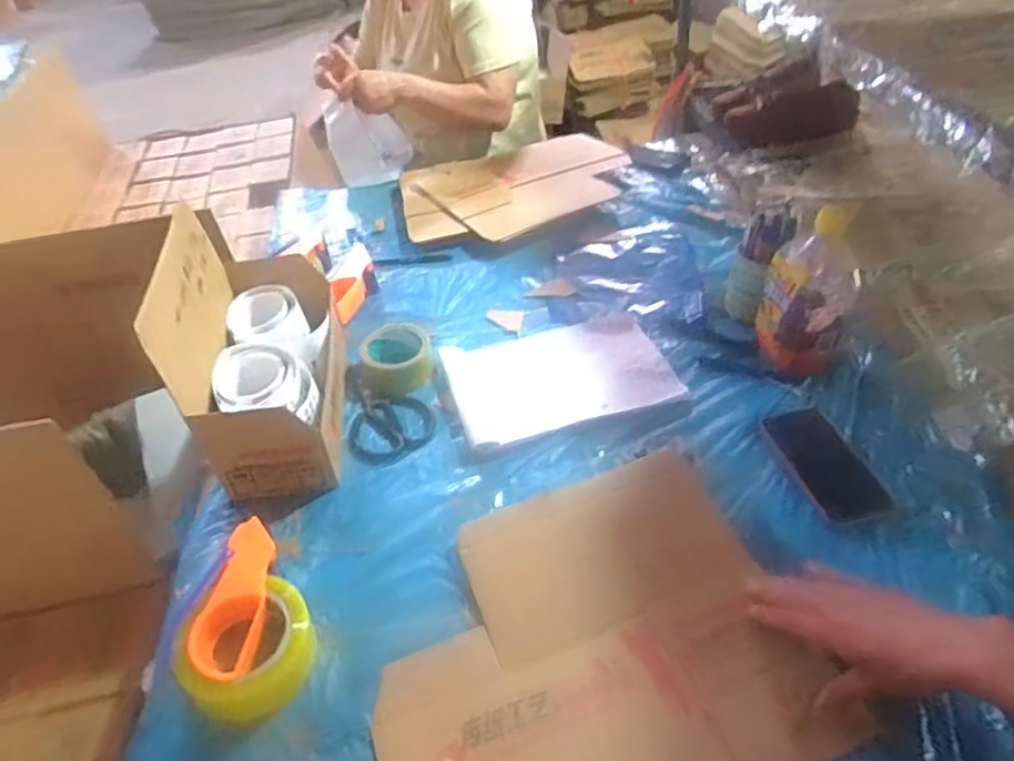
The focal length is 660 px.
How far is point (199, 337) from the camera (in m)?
0.71
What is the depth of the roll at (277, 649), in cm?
58.1
